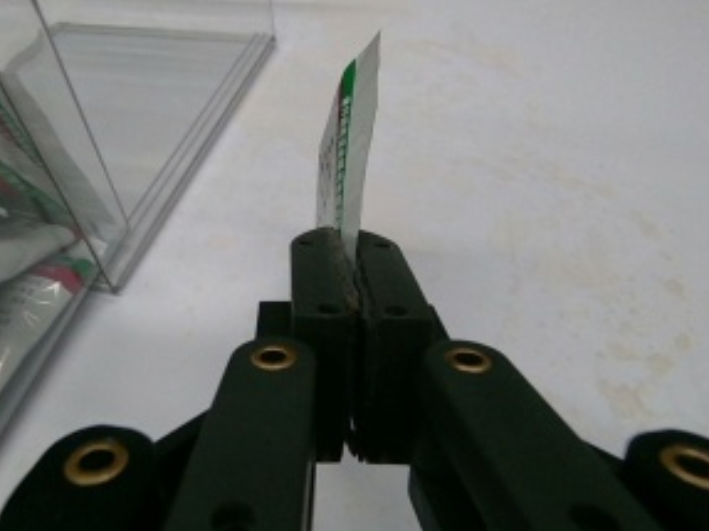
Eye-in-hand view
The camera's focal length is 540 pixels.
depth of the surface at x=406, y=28 approximately 12.3 inches
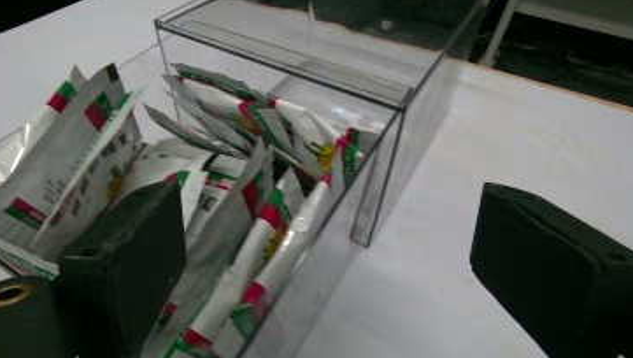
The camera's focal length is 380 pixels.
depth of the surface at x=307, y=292 approximately 6.1 inches
